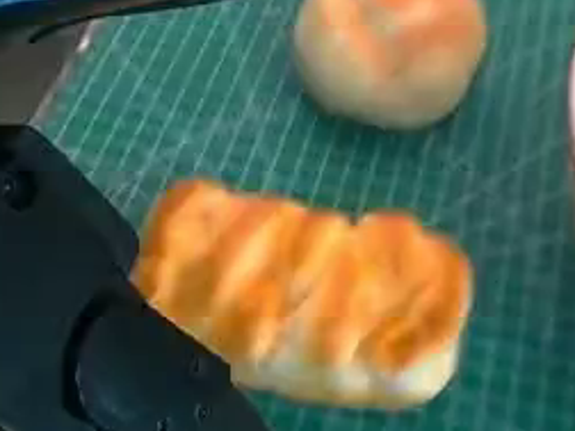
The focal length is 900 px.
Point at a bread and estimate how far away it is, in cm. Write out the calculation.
Location: (327, 308)
Opposite edges: (284, 393), (314, 208)
Span in the image = sqrt((314 - 284)^2 + (393 - 208)^2) = 187 px
Real span: about 5.9 cm
Distance from the camera = focal length * real span / span in the image = 900 * 5.9 / 187 = 28.4 cm
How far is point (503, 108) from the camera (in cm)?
37.8
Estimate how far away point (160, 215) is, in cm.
29.2
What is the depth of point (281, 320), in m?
0.273
